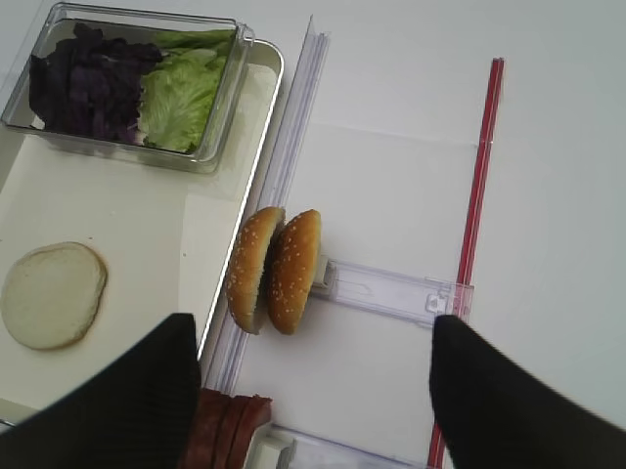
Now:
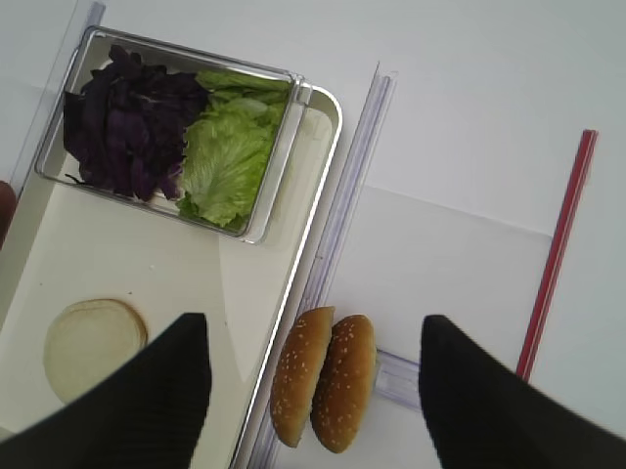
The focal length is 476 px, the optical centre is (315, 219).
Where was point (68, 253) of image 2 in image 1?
[30, 209]
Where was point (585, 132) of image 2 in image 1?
[494, 60]
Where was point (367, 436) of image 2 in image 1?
[325, 341]
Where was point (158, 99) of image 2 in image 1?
[118, 59]
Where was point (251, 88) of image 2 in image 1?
[201, 41]
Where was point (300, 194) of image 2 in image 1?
[251, 135]
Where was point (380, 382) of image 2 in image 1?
[334, 290]
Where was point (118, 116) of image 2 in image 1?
[81, 71]
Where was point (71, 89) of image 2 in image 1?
[38, 53]
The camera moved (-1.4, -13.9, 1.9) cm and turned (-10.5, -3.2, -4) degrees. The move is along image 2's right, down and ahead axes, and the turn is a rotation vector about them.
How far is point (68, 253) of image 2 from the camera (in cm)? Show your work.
In image 1: (30, 209)
Lens distortion: small
Corrected for the turn = (30, 209) rotated by (10.5, 3.2, 4) degrees = (63, 103)
Disparity in y = 103 - 253 = -150 px
Pixels from centre = 103 - 219 = -116 px
Depth = (focal length * move down - pixels from centre * move ahead) / disparity = (476 * (-13.9) - (-116) * 1.9) / (-150) = (-6616.4 - (-220.4)) / (-150) = -6396 / (-150) = 42.6 cm
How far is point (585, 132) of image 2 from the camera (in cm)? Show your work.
In image 1: (494, 60)
Lens distortion: small
Corrected for the turn = (494, 60) rotated by (10.5, 3.2, 4) degrees = (557, -34)
Disparity in y = -34 - 132 = -166 px
Pixels from centre = -34 - 219 = -253 px
Depth = (focal length * move down - pixels from centre * move ahead) / disparity = (476 * (-13.9) - (-253) * 1.9) / (-166) = (-6616.4 - (-480.7)) / (-166) = -6135.7 / (-166) = 37.0 cm
